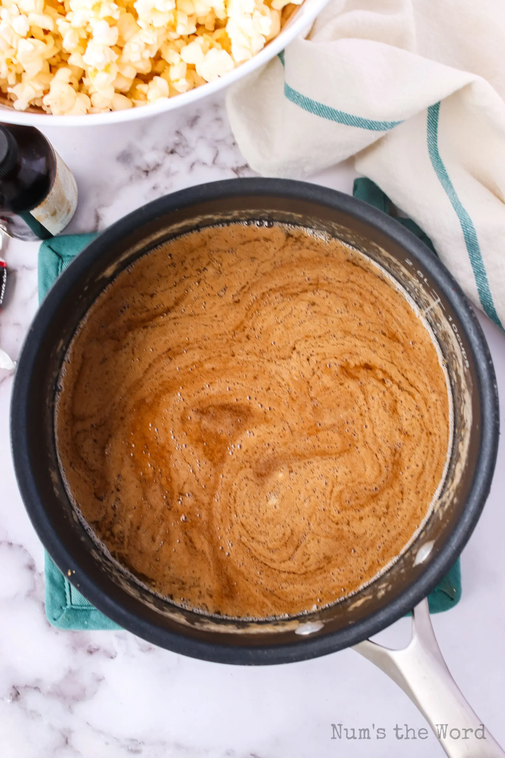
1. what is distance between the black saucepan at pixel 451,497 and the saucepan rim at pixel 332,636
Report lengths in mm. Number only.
83
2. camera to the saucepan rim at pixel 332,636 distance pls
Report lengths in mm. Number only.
343
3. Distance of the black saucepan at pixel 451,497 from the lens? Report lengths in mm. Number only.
371
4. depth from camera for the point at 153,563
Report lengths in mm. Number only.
398
